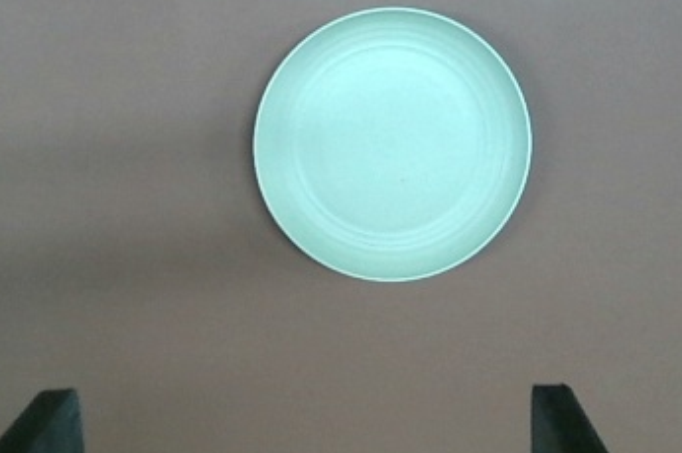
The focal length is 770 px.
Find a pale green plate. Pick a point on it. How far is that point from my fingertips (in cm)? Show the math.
Where the fingertips would meet: at (307, 400), depth ≈ 16.4 cm
Pale green plate: at (395, 134), depth ≈ 62.9 cm
Forward = object depth - fingertip depth = 62.9 - 16.4 = 46.5 cm
Right of the fingertips ≈ 4.2 cm
Down from the fingertips ≈ -5.0 cm
Total distance = sqrt(forward^2 + right^2 + down^2) = sqrt(46.5^2 + 4.2^2 + (-5.0)^2) = 47.0 cm
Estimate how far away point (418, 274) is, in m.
0.63
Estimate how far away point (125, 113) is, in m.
0.63
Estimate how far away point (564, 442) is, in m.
0.12
